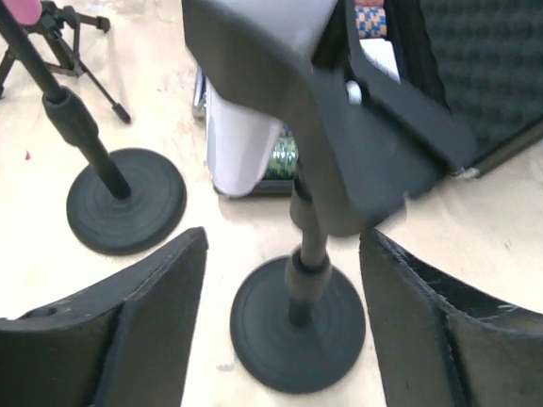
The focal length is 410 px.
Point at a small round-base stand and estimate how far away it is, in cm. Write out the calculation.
Location: (297, 324)
Endpoints: (252, 272), (364, 335)
Size in pixels = √((364 − 252)² + (335 − 272)²) = 129 px
True size ≈ 10.5 cm
Depth = focal length × true size / size in pixels = 410 × 10.5 / 129 = 33.4 cm
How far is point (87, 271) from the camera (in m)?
0.36
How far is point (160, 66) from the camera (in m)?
0.48
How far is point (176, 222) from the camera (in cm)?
37.9
